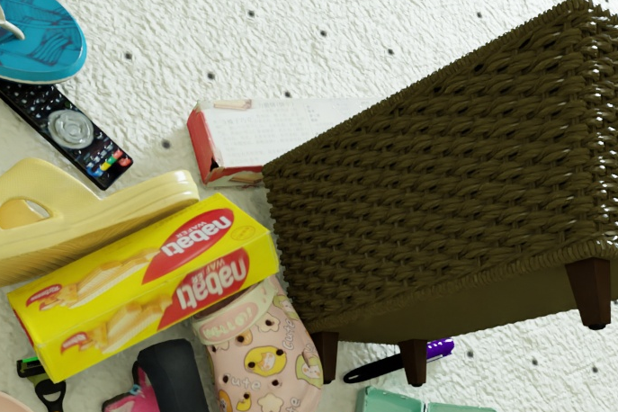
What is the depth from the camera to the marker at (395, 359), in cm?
80.4
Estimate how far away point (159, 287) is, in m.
0.637
